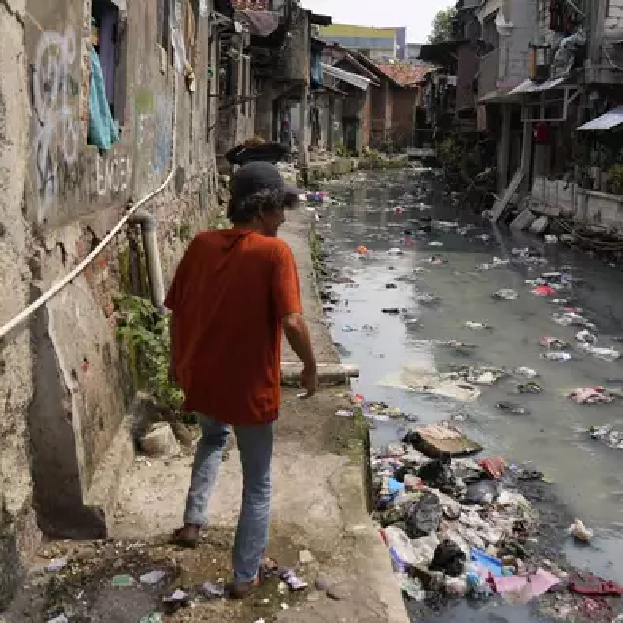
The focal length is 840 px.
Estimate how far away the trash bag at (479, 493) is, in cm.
546.1
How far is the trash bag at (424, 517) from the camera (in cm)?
473.0
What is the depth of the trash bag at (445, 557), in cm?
437.9
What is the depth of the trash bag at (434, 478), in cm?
556.2
